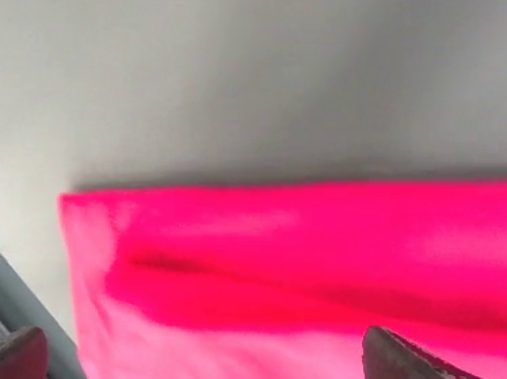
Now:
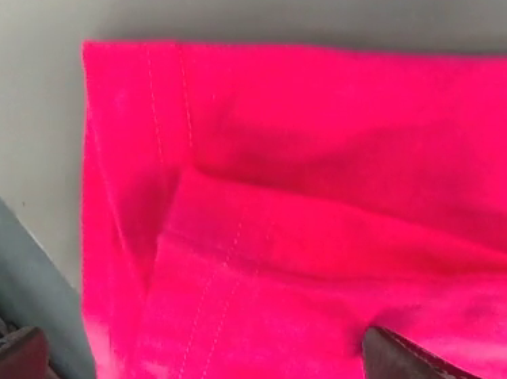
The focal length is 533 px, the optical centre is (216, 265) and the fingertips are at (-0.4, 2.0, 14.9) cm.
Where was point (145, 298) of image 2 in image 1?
[112, 345]
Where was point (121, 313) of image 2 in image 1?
[102, 358]
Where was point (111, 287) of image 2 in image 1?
[95, 341]
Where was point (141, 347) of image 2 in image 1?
out of view
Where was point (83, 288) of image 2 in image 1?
[79, 342]
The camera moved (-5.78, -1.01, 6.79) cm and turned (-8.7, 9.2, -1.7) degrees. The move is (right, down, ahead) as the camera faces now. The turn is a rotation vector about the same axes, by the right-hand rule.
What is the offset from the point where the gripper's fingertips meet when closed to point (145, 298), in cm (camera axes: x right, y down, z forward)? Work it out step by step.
Match in image 1: (112, 345)
Lens distortion: small
With the camera's turn undone = (112, 345) rotated by (8.7, -9.2, 1.7) degrees = (20, 261)
Disparity in x = 20 - 145 = -125 px
Pixels from centre = 20 - 216 = -196 px
Depth = (focal length * move right - pixels from centre * move ahead) / disparity = (533 * (-5.78) - (-196) * 6.79) / (-125) = (-3080.74 - (-1330.84)) / (-125) = -1749.9 / (-125) = 14.0 cm
Right of the camera = (x - centre x) * depth / focal length = (145 - 216) * 14.0 / 533 = -1.9 cm
Down from the camera = (y - centre y) * depth / focal length = (298 - 265) * 14.0 / 533 = 0.9 cm
From the fingertips = (right, down, depth) - fingertips = (-1.9, 0.9, 14.0) - (-0.4, 2.0, 14.9) = (-1.5, -1.1, -0.9) cm
Would closing now pinch that exact spot? maybe
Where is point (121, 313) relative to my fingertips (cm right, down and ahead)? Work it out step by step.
Match in image 1: (102, 358)
Lens distortion: small
With the camera's turn undone = (102, 358) rotated by (8.7, -9.2, 1.7) degrees = (9, 274)
Disparity in x = 9 - 121 = -112 px
Pixels from centre = 9 - 216 = -207 px
Depth = (focal length * move right - pixels from centre * move ahead) / disparity = (533 * (-5.78) - (-207) * 6.79) / (-112) = (-3080.74 - (-1405.53)) / (-112) = -1675.21 / (-112) = 15.0 cm
Right of the camera = (x - centre x) * depth / focal length = (121 - 216) * 15.0 / 533 = -2.7 cm
Down from the camera = (y - centre y) * depth / focal length = (313 - 265) * 15.0 / 533 = 1.4 cm
From the fingertips = (right, down, depth) - fingertips = (-2.7, 1.4, 15.0) - (-0.4, 2.0, 14.9) = (-2.3, -0.6, 0.1) cm
Would closing now pinch that exact spot? maybe
